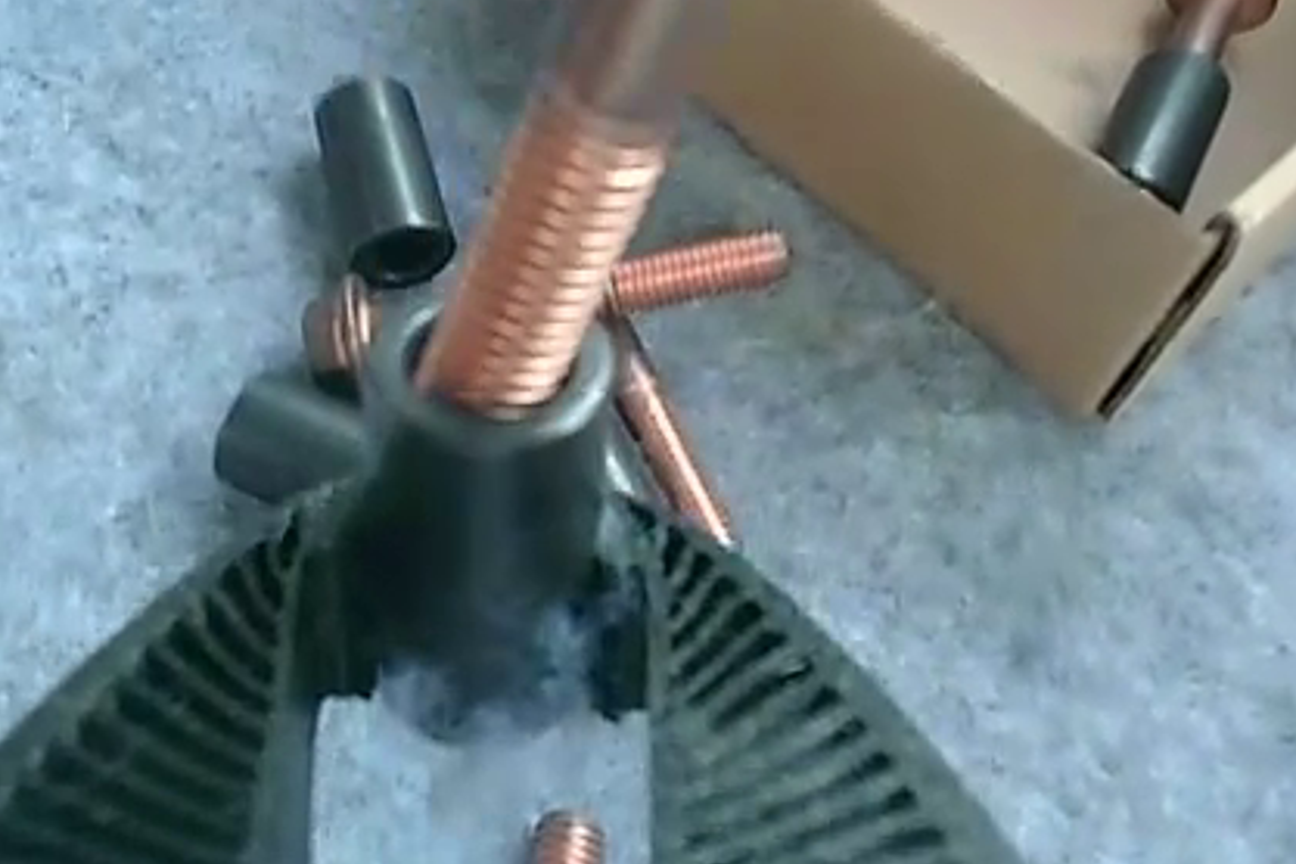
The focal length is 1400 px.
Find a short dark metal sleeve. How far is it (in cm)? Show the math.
Location: (383, 194)
Edge pixels: (327, 197), (432, 168)
Apparent span = √((432 - 327)² + (197 - 168)²) = 109 px
Physical span ≈ 1.8 cm
Distance = focal length × physical span / apparent span = 1400 × 1.8 / 109 = 23.1 cm
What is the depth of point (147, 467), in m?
0.209
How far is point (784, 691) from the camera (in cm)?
9.7
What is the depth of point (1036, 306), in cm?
21.6
